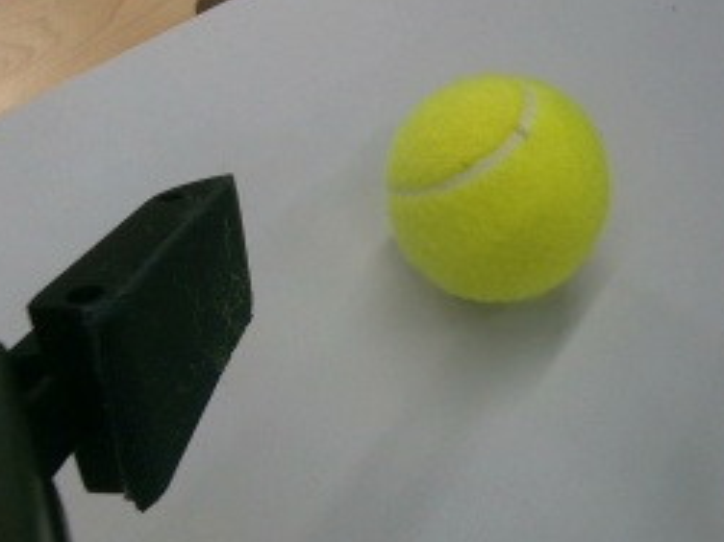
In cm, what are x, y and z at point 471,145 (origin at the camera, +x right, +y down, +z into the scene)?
(2.8, -3.2, 15.6)

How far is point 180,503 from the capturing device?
0.164 m

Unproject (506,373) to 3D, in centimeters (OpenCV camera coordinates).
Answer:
(4.4, 3.1, 18.4)

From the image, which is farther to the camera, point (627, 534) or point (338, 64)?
point (338, 64)

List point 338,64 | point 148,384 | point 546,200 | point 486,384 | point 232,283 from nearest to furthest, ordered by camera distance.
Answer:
point 148,384
point 232,283
point 546,200
point 486,384
point 338,64

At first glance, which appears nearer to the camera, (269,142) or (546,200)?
(546,200)

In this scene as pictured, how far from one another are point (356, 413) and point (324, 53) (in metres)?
0.162

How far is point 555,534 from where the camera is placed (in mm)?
157

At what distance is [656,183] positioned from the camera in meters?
0.231

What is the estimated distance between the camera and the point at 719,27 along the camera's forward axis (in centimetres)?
29.2

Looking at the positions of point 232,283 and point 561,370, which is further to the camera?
point 561,370

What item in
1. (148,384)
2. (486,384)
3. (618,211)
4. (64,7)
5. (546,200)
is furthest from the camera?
(64,7)

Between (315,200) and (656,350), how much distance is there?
0.410 ft

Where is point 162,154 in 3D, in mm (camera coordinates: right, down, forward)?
(-70, -42, 236)

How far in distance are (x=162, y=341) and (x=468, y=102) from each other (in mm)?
110

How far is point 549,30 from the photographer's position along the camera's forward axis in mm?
286

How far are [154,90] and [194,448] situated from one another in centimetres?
14.8

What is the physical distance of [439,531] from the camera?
158mm

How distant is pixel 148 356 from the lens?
0.078 m

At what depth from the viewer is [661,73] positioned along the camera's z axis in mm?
270

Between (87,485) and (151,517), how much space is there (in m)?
0.093

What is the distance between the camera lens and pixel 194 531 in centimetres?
16.0
